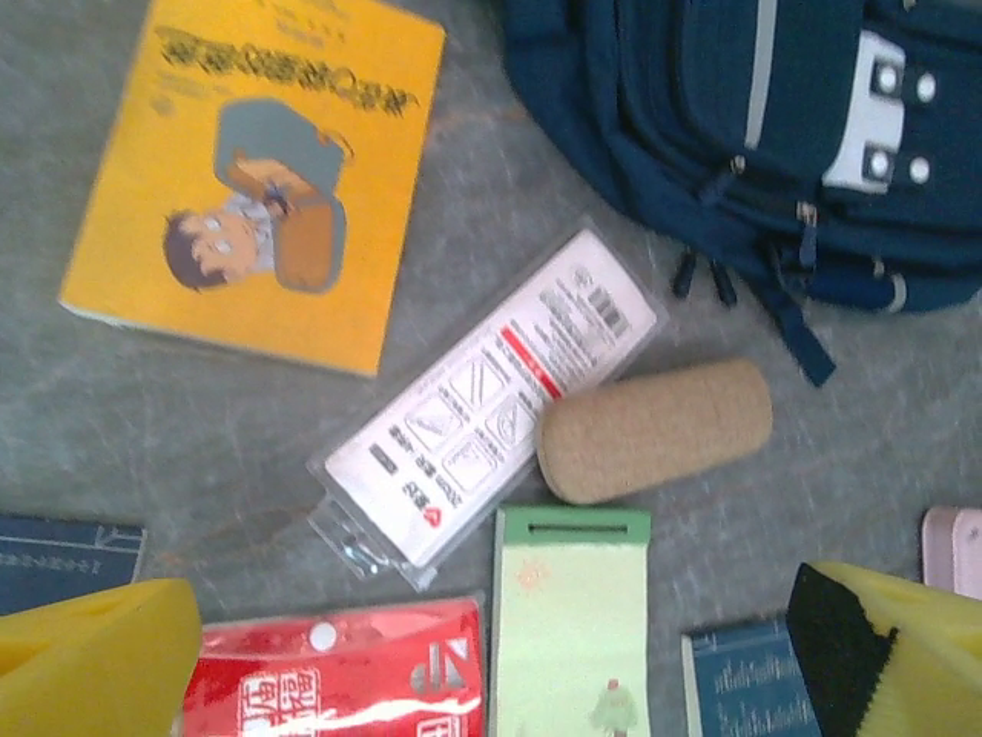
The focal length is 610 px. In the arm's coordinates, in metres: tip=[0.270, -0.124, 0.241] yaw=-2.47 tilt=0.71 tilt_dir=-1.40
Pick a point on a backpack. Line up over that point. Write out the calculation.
Backpack: at (795, 138)
Where the gripper would land: (322, 508)
Gap right in the image ≈ 0.278 m
Gap up in the image ≈ 0.223 m
Image right, in the arm's axes = (cos(yaw), sin(yaw)) = (cos(-2.47), sin(-2.47)) = (-0.783, -0.622)
Image up, in the arm's axes = (-sin(yaw), cos(yaw)) = (0.622, -0.783)
Move = gap right × image right + gap up × image up = 0.278 × (-0.783, -0.622) + 0.223 × (0.622, -0.783) = (-0.079, -0.348) m
Goal = tip + move = (0.270, -0.124) + (-0.079, -0.348) = (0.191, -0.472) m
Length of the move = √((-0.079)² + (-0.348)²) = 0.357 m
Already lined up (within 0.02 m)? 0.357 ≥ 0.02, so no
